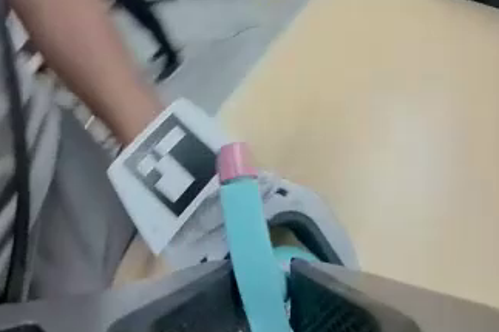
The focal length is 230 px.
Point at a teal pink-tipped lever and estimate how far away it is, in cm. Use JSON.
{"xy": [261, 286], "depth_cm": 8.2}
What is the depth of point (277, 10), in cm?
217.1
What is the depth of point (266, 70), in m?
0.453
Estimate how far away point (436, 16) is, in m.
0.449
